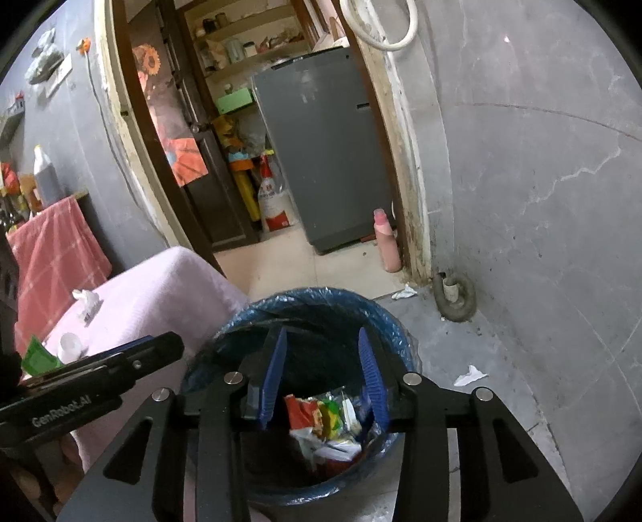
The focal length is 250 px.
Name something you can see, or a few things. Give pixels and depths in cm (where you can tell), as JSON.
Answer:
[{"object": "red towel", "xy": [52, 248]}, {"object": "grey appliance", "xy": [329, 160], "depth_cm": 90.9}, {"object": "pink bottle", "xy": [387, 241], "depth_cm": 83.3}]

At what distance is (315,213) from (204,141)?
80.5cm

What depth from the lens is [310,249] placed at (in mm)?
1219

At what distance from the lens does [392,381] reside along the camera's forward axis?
0.074 meters

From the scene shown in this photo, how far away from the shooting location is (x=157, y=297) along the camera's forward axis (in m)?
0.234

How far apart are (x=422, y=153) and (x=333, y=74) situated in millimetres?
516

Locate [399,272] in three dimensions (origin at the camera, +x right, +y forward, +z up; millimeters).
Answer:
(296, 879, -18)

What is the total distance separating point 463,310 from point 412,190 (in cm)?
37.5

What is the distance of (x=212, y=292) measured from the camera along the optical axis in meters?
0.355

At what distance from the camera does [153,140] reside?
559mm

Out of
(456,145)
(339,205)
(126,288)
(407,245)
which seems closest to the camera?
(126,288)

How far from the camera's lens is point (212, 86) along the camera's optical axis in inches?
51.17

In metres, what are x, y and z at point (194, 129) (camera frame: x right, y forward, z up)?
(-0.690, 1.083, 0.766)

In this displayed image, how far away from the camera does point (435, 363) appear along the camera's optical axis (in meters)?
0.554

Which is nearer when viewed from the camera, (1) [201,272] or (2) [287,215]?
(1) [201,272]

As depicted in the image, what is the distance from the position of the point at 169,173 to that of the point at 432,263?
89.4 centimetres

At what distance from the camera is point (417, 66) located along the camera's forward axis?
42.1 centimetres

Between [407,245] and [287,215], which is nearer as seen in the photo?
[407,245]
